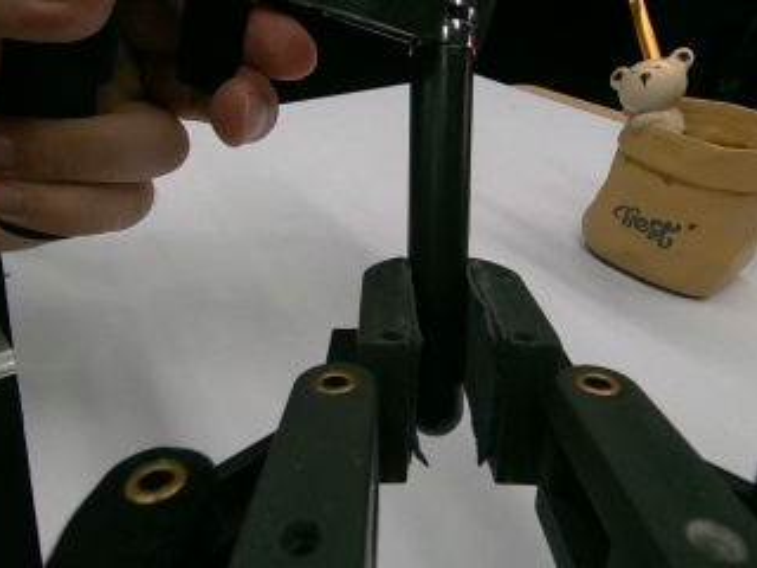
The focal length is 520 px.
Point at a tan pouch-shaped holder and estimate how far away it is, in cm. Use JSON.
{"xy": [680, 211], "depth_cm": 23.4}
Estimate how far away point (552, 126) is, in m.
0.475
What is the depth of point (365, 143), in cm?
42.0
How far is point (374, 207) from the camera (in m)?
0.325
